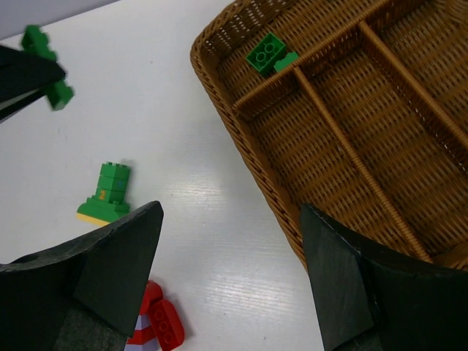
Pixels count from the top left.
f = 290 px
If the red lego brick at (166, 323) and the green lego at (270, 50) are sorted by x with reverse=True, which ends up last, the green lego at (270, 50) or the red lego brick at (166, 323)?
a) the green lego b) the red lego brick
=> b
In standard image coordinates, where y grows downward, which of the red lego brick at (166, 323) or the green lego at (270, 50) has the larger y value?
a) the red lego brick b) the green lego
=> a
